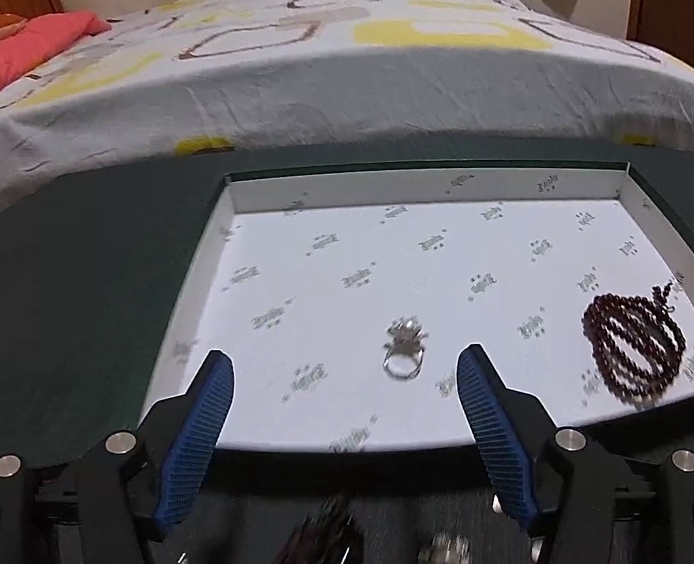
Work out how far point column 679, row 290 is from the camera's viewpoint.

approx. 0.229 metres

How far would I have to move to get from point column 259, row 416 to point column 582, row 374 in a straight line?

approx. 0.168 metres

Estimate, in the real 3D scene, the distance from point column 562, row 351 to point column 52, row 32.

approx. 1.569 metres

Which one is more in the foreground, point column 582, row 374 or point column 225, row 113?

point column 582, row 374

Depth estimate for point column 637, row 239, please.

approx. 0.269 metres

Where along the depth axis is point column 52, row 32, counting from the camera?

approx. 0.961 metres

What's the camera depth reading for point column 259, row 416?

approx. 0.197 metres

